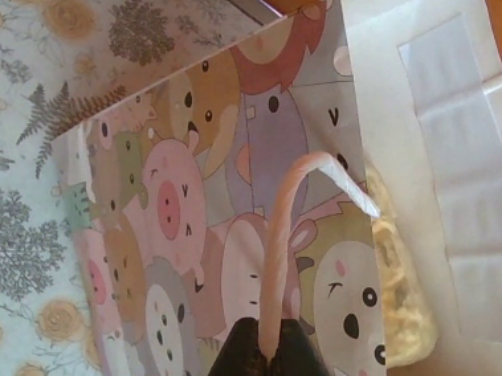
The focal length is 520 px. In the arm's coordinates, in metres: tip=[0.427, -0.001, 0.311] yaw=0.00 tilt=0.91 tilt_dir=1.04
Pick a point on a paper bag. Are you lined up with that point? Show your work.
Paper bag: pixel (468, 179)
Going straight down, the gripper lands at: (15, 324)
Error right in the image: about 0.133 m
Error up in the image: about 0.061 m
Image right, in the arm's axes = (cos(yaw), sin(yaw)) = (cos(0.00), sin(0.00)) = (1.000, 0.000)
Image up, in the arm's axes = (-sin(yaw), cos(yaw)) = (0.000, 1.000)
Move = error right * image right + error up * image up = 0.133 * (1.000, 0.000) + 0.061 * (0.000, 1.000) = (0.133, 0.061) m
Goal = tip + move = (0.427, -0.001) + (0.133, 0.061) = (0.560, 0.060) m
Distance to move = sqrt(0.133^2 + 0.061^2) = 0.146 m
Lined up (within 0.02 m)? 0.146 >= 0.02, so no
